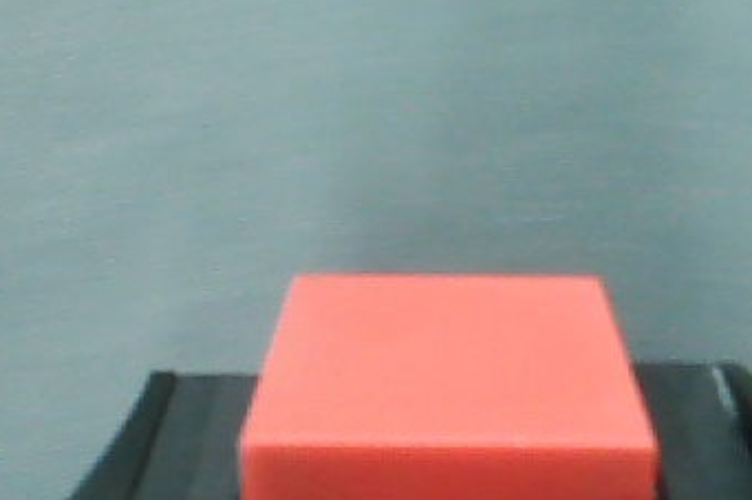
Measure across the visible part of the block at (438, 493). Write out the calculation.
Actual size ≈ 3.4 cm
Edges: (241, 493), (653, 493)
Apparent size = 653 − 241 = 412 px
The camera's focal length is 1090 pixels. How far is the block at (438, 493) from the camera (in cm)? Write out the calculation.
Distance from the camera = focal length × actual size ÷ apparent size = 1090 × 3.4 ÷ 412 = 9.0 cm
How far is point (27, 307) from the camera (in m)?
0.274
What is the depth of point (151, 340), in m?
0.271
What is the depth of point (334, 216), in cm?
28.1
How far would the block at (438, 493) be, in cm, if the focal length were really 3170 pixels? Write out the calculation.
Distance from the camera = focal length × actual size ÷ apparent size = 3170 × 3.4 ÷ 412 = 26.2 cm
